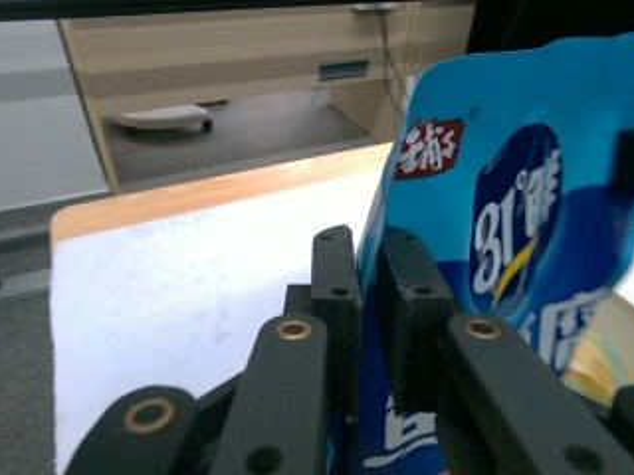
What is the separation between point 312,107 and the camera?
2267 mm

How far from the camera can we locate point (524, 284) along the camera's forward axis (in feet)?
0.524

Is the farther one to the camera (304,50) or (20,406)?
(304,50)

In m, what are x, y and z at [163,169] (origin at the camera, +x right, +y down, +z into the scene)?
(-0.612, -0.273, 1.714)

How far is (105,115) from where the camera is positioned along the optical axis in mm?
1352

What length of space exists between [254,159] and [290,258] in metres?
1.451

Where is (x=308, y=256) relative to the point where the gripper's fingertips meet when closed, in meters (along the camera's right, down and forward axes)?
(-0.019, 0.011, 0.313)

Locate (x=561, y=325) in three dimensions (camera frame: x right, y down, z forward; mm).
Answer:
(92, 33, 161)

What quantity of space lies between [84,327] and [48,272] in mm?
1053

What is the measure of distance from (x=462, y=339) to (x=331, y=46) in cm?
164.1

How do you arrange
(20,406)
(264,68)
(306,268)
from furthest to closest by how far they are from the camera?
(264,68) > (20,406) > (306,268)

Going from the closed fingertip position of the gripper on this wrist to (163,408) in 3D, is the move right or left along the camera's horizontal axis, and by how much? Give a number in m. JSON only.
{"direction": "left", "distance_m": 0.030}

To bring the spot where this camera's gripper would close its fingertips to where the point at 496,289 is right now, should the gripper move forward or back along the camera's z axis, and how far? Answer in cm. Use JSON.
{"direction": "forward", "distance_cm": 4.7}

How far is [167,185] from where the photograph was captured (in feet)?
5.347

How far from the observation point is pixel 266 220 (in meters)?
0.472

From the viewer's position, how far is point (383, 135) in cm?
193.2

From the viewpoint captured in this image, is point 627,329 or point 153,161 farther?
point 153,161

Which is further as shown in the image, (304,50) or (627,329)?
(304,50)

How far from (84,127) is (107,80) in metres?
0.162

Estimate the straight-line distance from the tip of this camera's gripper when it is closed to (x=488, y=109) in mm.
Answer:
64

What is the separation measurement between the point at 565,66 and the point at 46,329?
4.088 ft

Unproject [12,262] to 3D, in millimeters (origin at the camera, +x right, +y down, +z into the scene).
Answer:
(-899, 73, 1267)

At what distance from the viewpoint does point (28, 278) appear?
1.203 meters

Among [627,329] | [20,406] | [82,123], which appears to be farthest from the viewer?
[82,123]

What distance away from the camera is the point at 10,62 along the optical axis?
44.71 inches

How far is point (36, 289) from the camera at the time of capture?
1174 mm

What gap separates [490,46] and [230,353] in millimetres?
1484
